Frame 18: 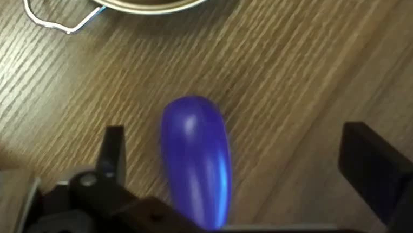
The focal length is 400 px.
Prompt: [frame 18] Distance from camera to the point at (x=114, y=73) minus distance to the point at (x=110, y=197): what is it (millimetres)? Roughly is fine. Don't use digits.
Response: ninety-five millimetres

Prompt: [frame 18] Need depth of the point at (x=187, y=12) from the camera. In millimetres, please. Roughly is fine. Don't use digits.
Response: two hundred two millimetres

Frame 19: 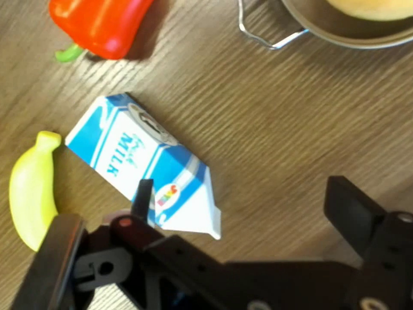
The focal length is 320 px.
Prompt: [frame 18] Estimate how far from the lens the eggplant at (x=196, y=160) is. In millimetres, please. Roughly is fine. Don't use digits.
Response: one hundred ninety-one millimetres

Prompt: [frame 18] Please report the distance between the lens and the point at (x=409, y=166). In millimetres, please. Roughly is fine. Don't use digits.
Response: one hundred thirty-six millimetres

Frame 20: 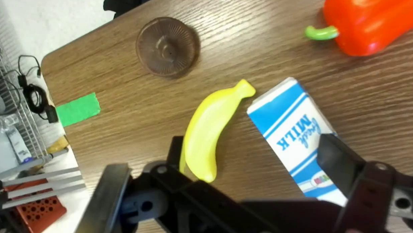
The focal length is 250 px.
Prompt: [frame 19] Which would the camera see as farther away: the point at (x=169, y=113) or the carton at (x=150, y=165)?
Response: the point at (x=169, y=113)

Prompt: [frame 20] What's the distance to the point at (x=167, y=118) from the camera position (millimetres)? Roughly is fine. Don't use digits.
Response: two hundred forty-seven millimetres

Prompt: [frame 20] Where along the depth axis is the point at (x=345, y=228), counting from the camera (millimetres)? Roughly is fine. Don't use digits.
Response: seventy-one millimetres

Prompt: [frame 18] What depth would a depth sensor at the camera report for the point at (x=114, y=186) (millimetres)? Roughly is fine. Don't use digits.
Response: one hundred eleven millimetres

